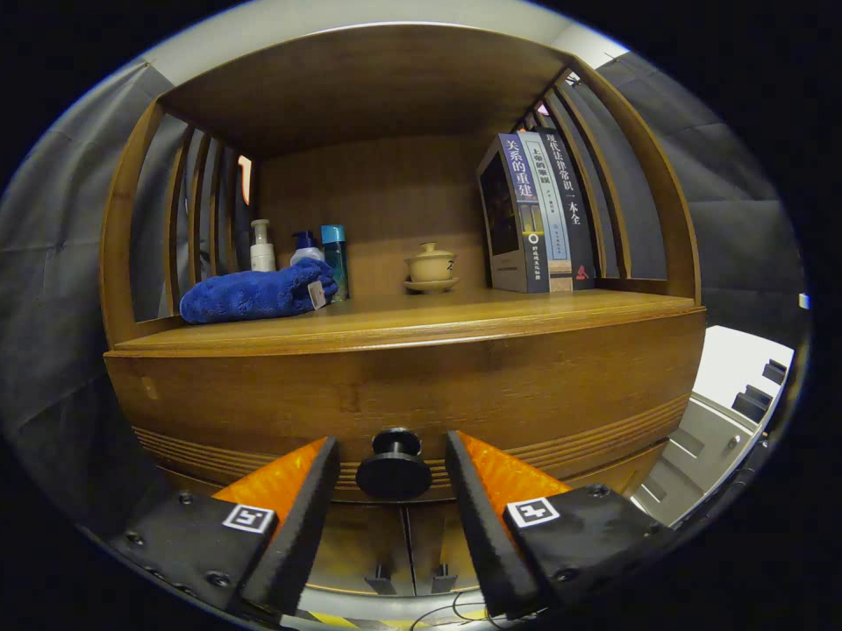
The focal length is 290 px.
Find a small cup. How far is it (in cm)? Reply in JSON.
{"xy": [431, 265], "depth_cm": 42.8}
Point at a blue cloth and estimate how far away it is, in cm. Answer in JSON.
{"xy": [247, 294], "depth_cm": 29.1}
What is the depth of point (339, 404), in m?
0.167
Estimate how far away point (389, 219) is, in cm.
51.6
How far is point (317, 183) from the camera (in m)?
0.509
